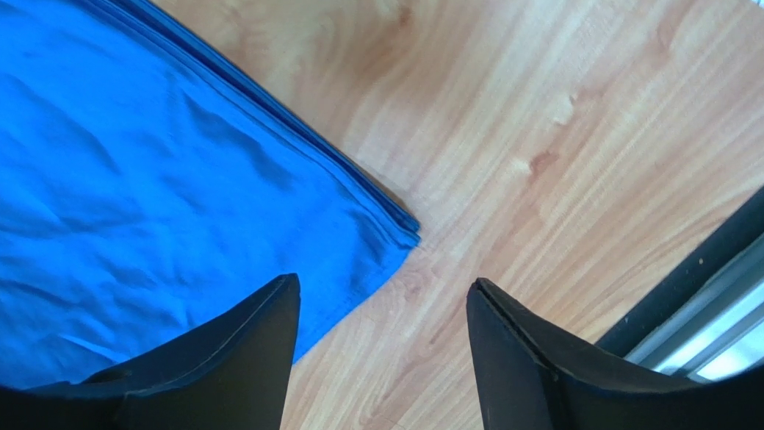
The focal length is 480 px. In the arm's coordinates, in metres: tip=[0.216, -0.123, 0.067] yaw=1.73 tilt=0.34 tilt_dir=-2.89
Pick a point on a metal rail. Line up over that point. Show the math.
Metal rail: at (757, 245)
Spot straight below the gripper: (386, 203)
Gap right in the picture ≈ 0.175 m
Gap up in the picture ≈ -0.032 m
Picture right, in the arm's axes = (cos(yaw), sin(yaw)) = (cos(1.73), sin(1.73)) = (-0.159, 0.987)
Picture up, in the arm's axes = (-sin(yaw), cos(yaw)) = (-0.987, -0.159)
Move = gap right × picture right + gap up × picture up = 0.175 × (-0.159, 0.987) + (-0.032) × (-0.987, -0.159) = (0.004, 0.178) m
Target = tip + move = (0.216, -0.123) + (0.004, 0.178) = (0.220, 0.055) m
Length of the move = √(0.004² + 0.178²) = 0.178 m
Lined up before the move (within 0.02 m)? 0.178 ≥ 0.02, so no
